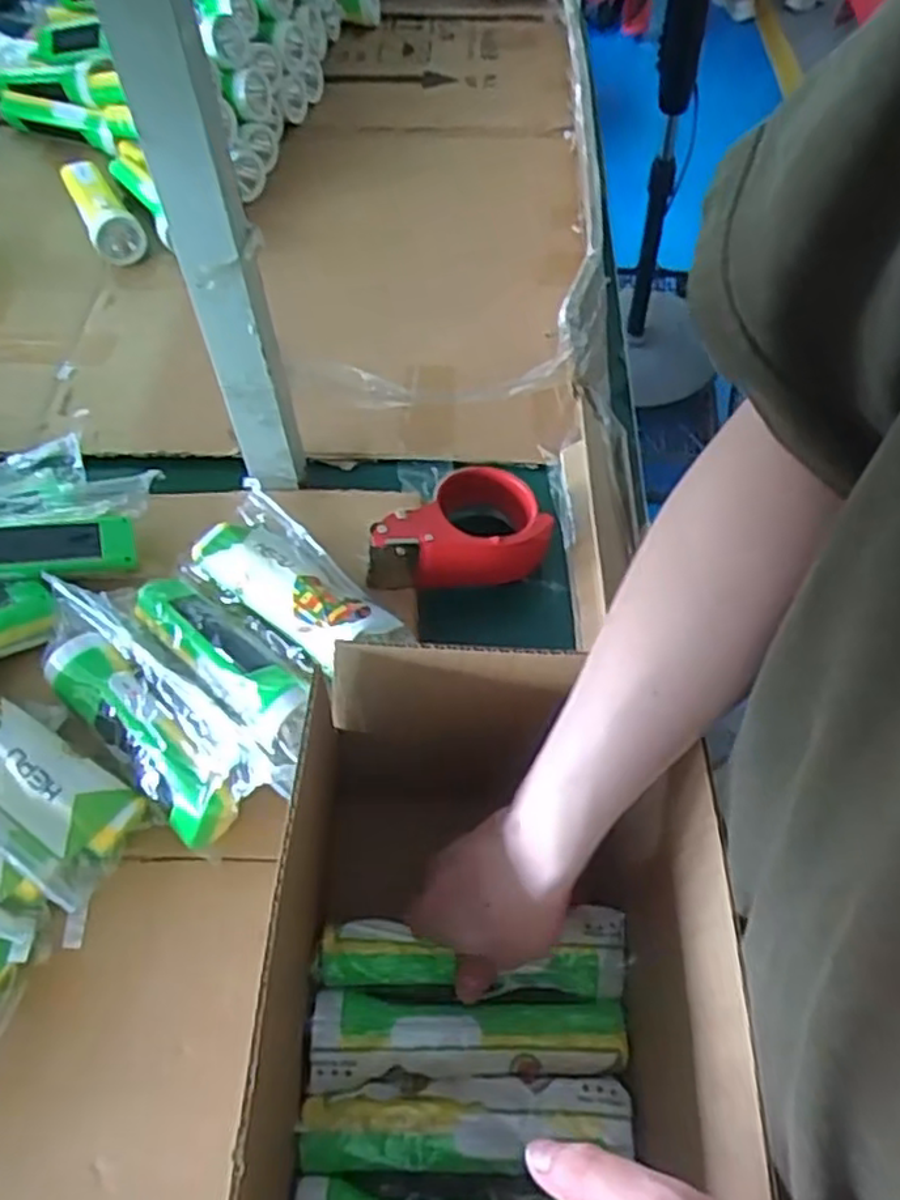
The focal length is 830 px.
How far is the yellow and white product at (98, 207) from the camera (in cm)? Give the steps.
Opposite edges: (79, 161), (131, 266)
Actual span ≈ 13.2 cm
Span in pixels = √((131 - 79)² + (266 - 161)²) = 117 px
Distance from the camera = focal length · actual span / span in pixels = 830 · 13.2 / 117 = 93.6 cm
